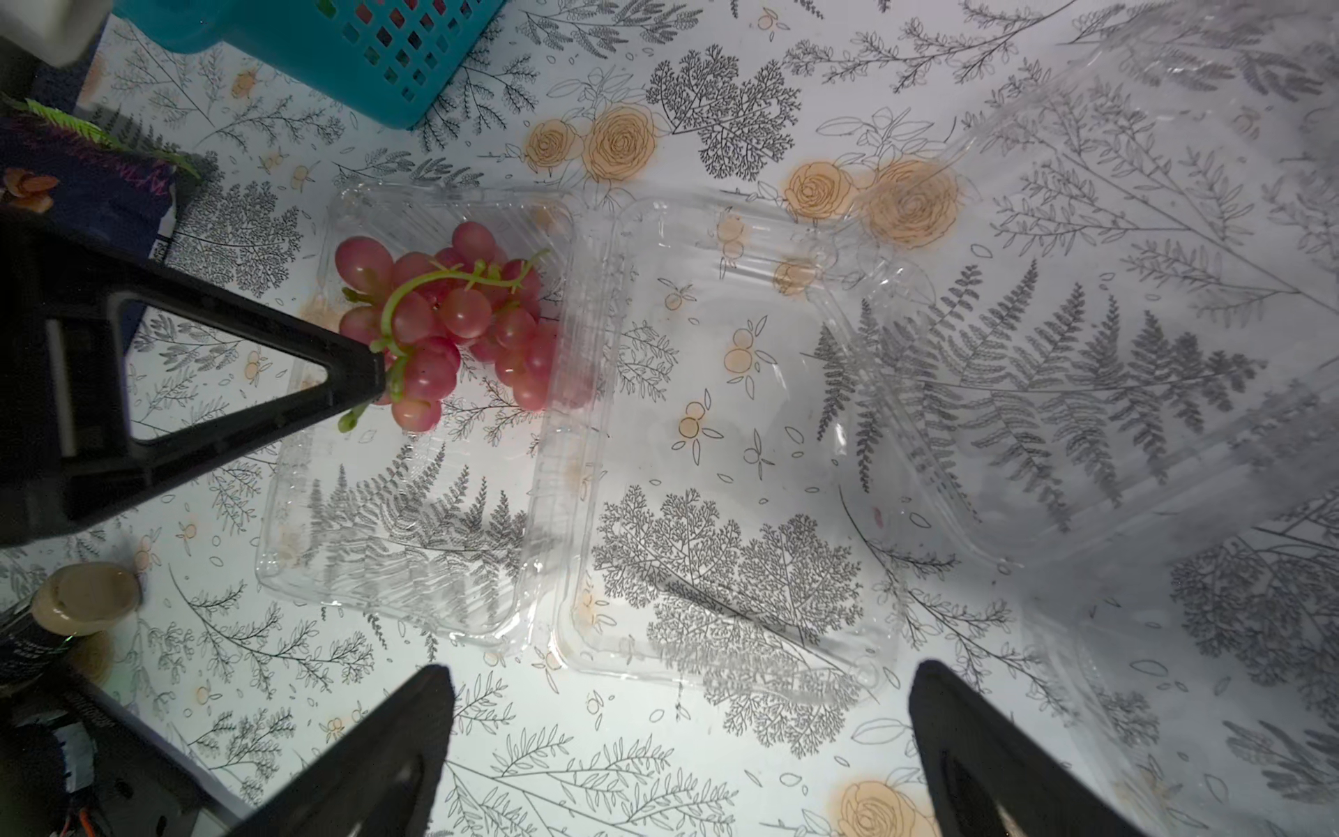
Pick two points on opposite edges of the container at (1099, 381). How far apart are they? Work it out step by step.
Actual size: about 19.4 cm
Opposite edges: (1084, 59), (1084, 560)
Size in pixels = 560 - 59 = 501 px
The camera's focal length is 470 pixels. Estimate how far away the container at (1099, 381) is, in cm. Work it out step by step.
Distance = focal length * actual size / size in pixels = 470 * 19.4 / 501 = 18.2 cm
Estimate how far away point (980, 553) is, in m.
0.186
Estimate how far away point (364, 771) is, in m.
0.072
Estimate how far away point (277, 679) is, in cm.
25.7
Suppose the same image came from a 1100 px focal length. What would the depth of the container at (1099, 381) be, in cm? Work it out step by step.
Distance = focal length * actual size / size in pixels = 1100 * 19.4 / 501 = 42.6 cm
